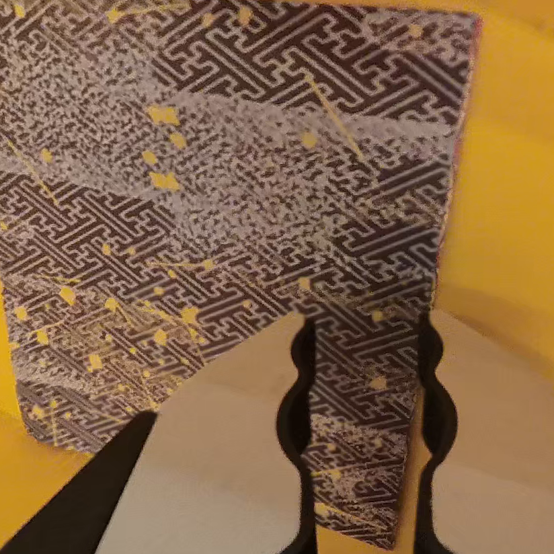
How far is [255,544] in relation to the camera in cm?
6.7

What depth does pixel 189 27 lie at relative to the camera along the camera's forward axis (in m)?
0.15

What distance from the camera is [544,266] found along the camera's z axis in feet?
0.40

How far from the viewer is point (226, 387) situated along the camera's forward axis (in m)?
0.10

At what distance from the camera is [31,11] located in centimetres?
17.1

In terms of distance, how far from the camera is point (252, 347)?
0.368 ft

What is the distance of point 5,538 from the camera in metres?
0.19
